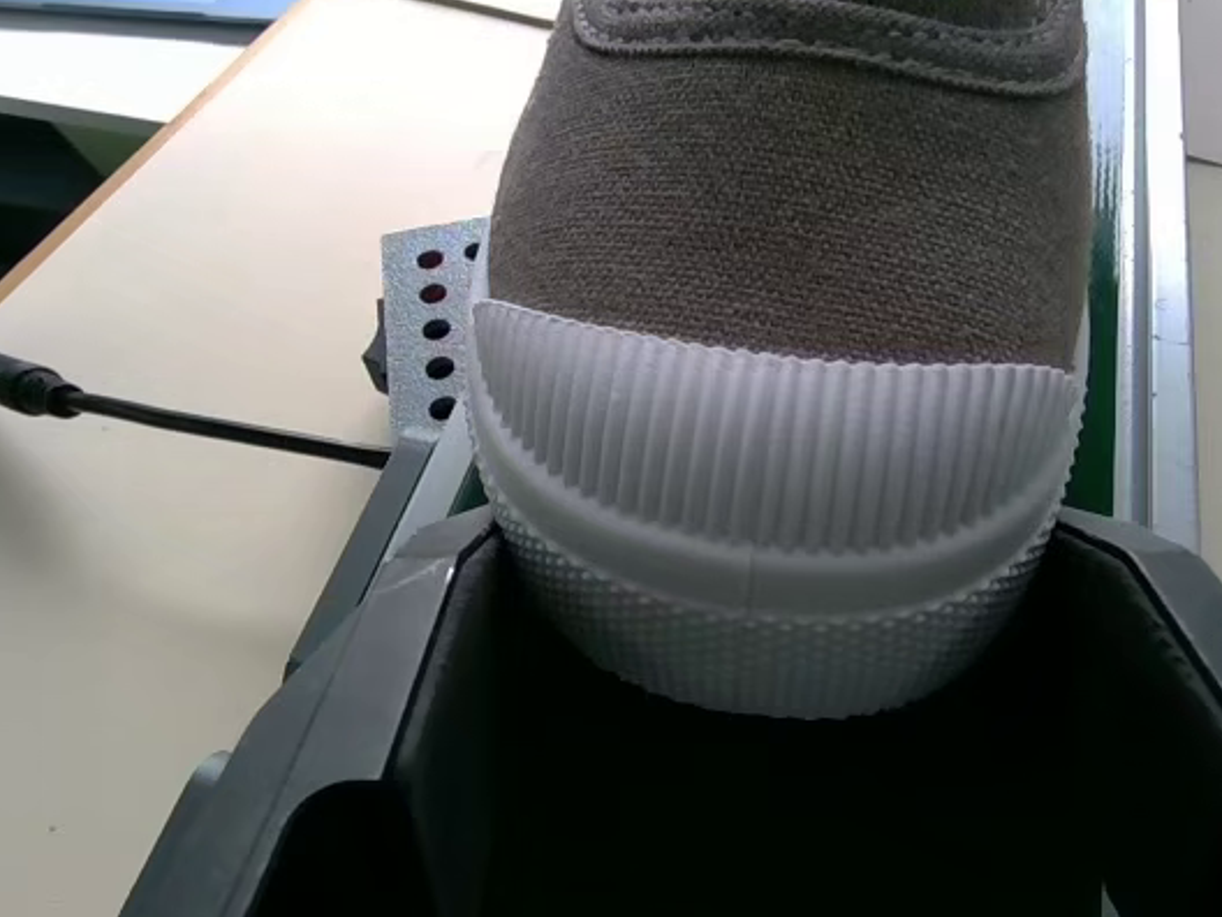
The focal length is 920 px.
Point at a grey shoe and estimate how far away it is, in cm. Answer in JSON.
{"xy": [774, 390], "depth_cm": 7.0}
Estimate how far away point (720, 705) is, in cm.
8.0
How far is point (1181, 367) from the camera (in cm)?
11.5
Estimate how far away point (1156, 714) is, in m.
0.07
